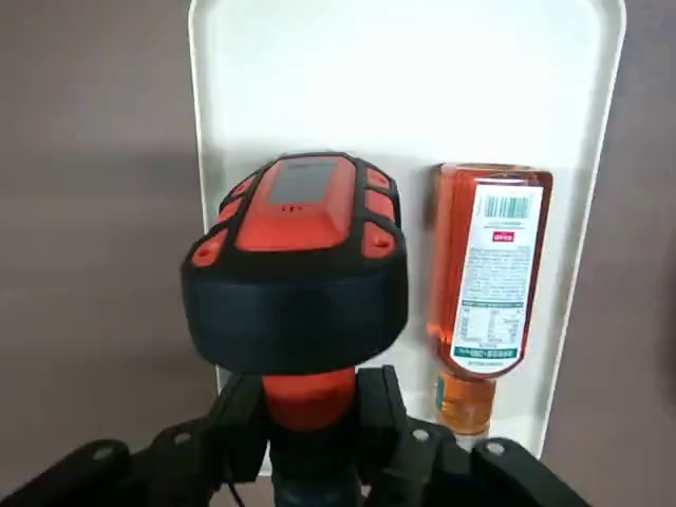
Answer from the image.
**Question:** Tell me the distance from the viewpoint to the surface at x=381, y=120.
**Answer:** 10.7 inches

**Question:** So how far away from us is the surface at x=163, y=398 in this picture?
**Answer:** 13.4 inches

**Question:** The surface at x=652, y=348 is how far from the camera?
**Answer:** 12.3 inches

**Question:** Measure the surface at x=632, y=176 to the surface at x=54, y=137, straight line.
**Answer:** 15.7 inches

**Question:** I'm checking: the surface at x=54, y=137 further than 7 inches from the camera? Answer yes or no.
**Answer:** yes

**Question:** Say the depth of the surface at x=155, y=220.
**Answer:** 11.7 inches

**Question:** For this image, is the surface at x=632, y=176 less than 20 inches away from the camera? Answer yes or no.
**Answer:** yes

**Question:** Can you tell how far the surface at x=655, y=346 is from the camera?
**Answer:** 12.3 inches

